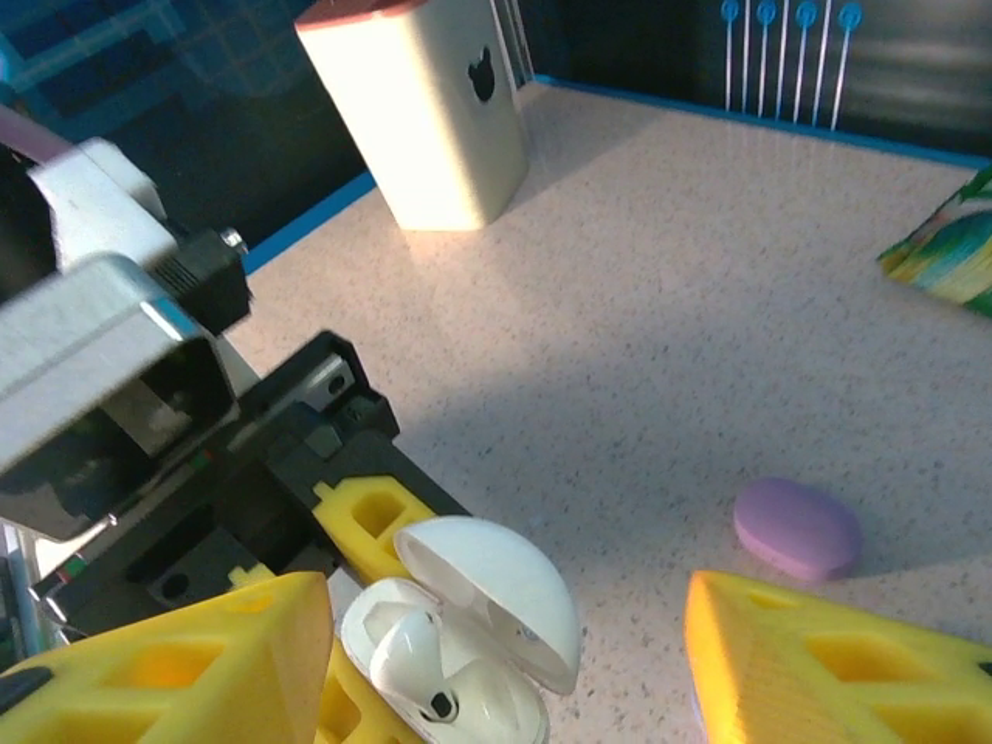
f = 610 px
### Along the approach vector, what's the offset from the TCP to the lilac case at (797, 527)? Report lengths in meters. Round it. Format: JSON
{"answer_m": 0.16}

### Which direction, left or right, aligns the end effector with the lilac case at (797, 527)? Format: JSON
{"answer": "right"}

